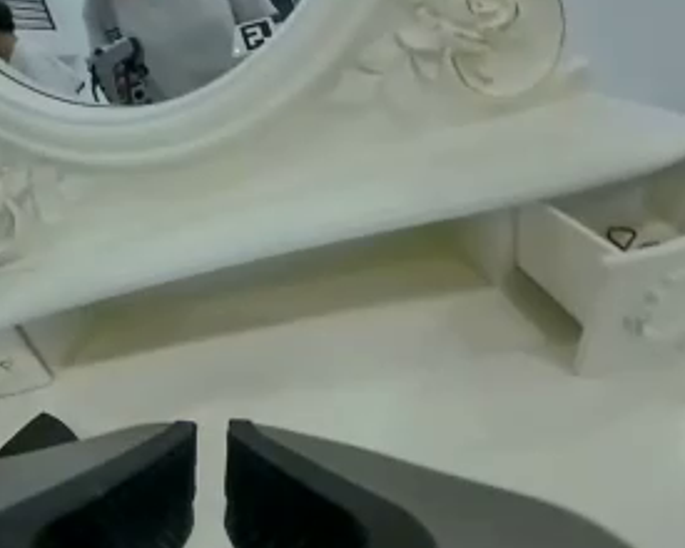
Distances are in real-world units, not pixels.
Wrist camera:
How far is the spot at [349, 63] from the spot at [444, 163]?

10.8 cm

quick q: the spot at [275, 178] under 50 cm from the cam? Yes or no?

Yes

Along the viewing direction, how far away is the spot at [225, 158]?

30.1 cm

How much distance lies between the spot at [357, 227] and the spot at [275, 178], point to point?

12.1 cm

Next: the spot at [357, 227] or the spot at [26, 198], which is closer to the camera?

The spot at [357, 227]

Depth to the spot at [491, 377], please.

22.9 cm

